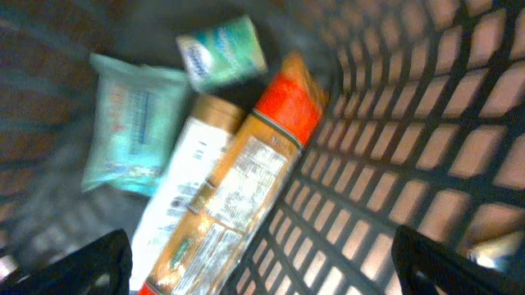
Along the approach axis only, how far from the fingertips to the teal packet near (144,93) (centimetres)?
About 18 cm.
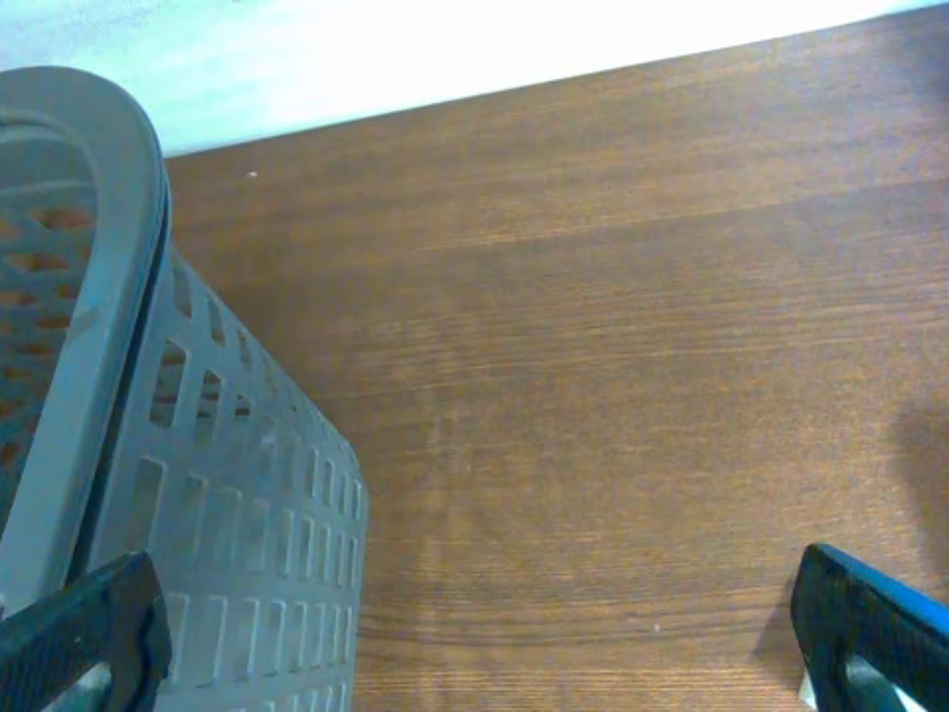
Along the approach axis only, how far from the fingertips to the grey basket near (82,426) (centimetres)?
About 5 cm.
